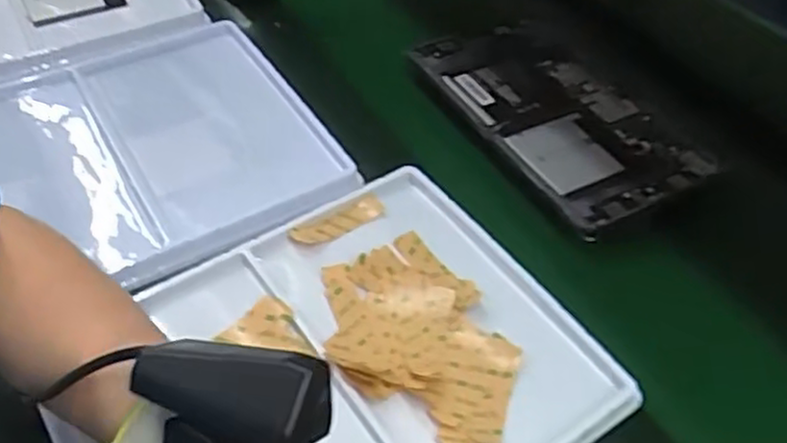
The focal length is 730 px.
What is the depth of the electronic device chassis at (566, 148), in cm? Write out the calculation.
Endpoints: (438, 39), (660, 206)
Real size ~ 25.4 cm
Size in pixels = sqrt((660 - 438)**2 + (206 - 39)**2) = 278 px
Depth = focal length * real size / size in pixels = 730 * 25.4 / 278 = 66.7 cm
